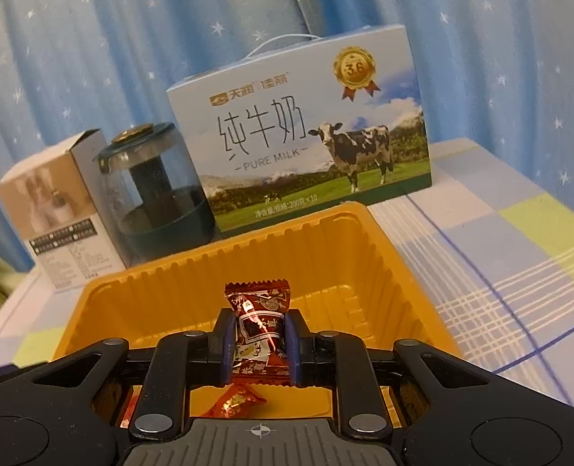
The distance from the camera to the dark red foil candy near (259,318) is 140 mm.
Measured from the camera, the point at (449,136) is 585 mm away.
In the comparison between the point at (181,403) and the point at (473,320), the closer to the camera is the point at (181,403).
